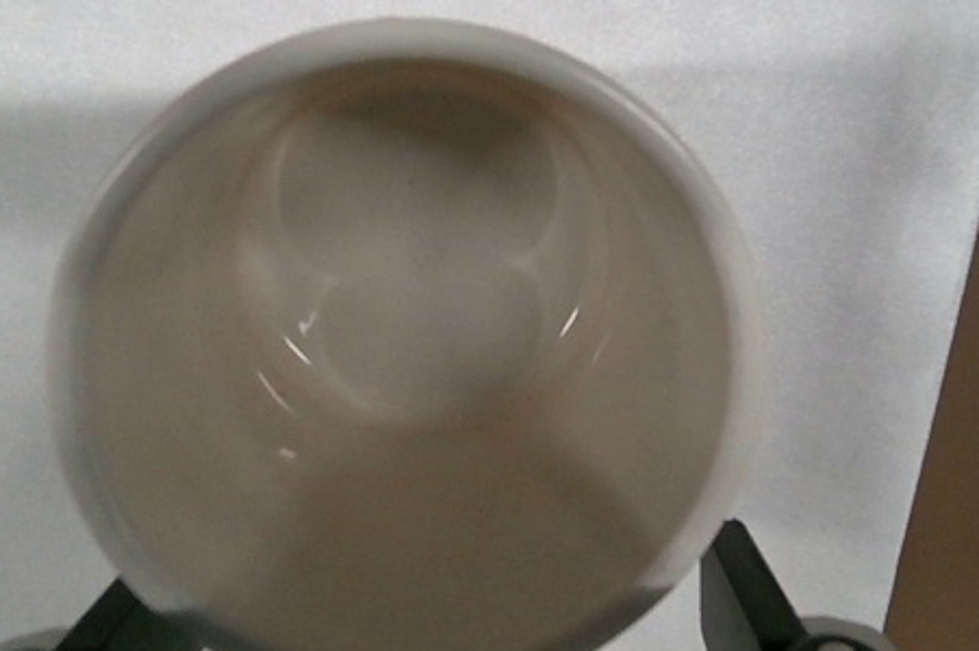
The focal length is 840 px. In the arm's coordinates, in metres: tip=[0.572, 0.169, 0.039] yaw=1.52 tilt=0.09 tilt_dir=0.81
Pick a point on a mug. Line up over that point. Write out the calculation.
Mug: at (402, 359)
Spot straight below the gripper: (455, 534)
Offset right in the image ≈ -0.010 m
Offset up in the image ≈ 0.028 m
Image right, in the arm's axes = (cos(yaw), sin(yaw)) = (cos(1.52), sin(1.52)) = (0.051, 0.999)
Image up, in the arm's axes = (-sin(yaw), cos(yaw)) = (-0.999, 0.051)
Move = offset right * image right + offset up * image up = -0.010 * (0.051, 0.999) + 0.028 * (-0.999, 0.051) = (-0.028, -0.009) m
New position = tip + move = (0.572, 0.169) + (-0.028, -0.009) = (0.544, 0.160) m
Distance to move = sqrt((-0.028)^2 + (-0.009)^2) = 0.029 m
Lined up before the move (within 0.02 m)? 0.029 >= 0.02, so no
